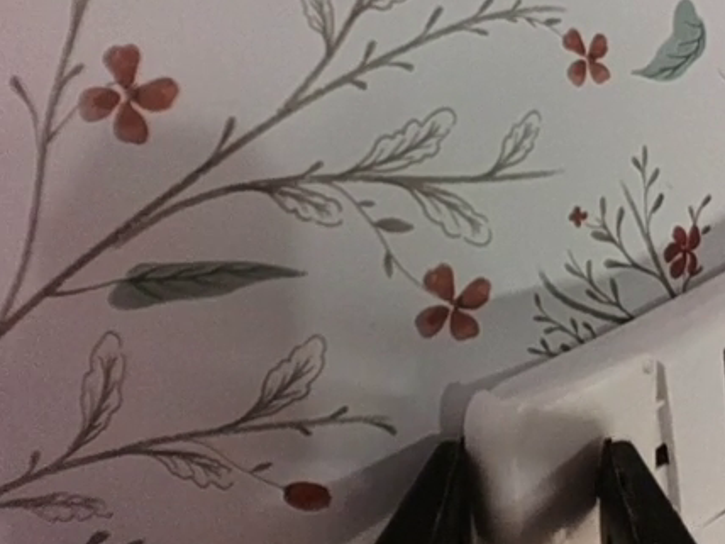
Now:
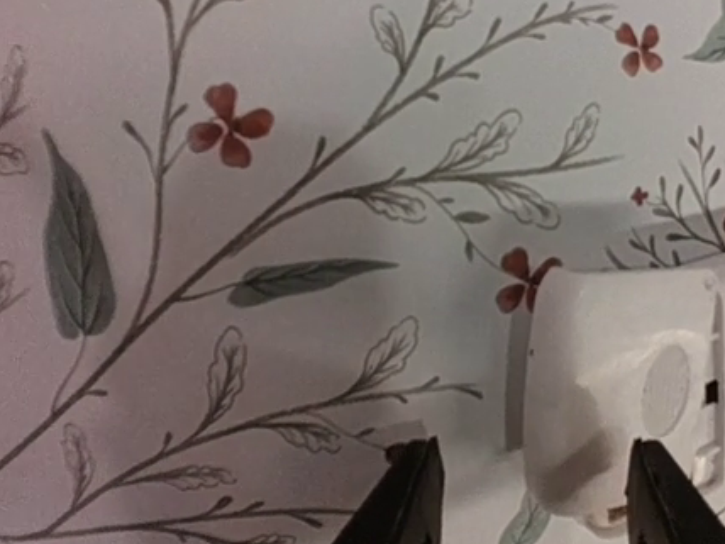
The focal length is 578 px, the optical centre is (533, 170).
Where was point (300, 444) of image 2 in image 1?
[186, 477]
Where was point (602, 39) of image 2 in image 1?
[548, 43]
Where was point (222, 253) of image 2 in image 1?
[106, 242]
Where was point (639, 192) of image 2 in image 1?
[578, 212]
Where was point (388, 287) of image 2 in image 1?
[294, 298]
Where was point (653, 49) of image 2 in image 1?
[600, 60]
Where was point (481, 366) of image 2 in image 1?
[396, 398]
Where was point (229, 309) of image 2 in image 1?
[110, 310]
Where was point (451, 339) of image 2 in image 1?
[363, 365]
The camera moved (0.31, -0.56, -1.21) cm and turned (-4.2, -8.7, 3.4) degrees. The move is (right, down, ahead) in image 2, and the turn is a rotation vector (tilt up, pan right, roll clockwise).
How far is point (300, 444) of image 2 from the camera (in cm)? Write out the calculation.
In image 1: (186, 477)
Lens distortion: too large to triangulate
Estimated depth ≈ 9.3 cm
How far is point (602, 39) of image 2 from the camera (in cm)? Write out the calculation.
In image 1: (548, 43)
Lens distortion: small
Corrected for the turn = (548, 43) rotated by (4.2, 8.7, -3.4) degrees = (629, -8)
Disparity in y = -8 - 39 = -47 px
Pixels from centre = -8 - 170 = -178 px
Depth = (focal length * move down - pixels from centre * move ahead) / disparity = (578 * (-0.56) - (-178) * (-1.21)) / (-47) = (-323.68 - 215.38) / (-47) = -539.06 / (-47) = 11.5 cm
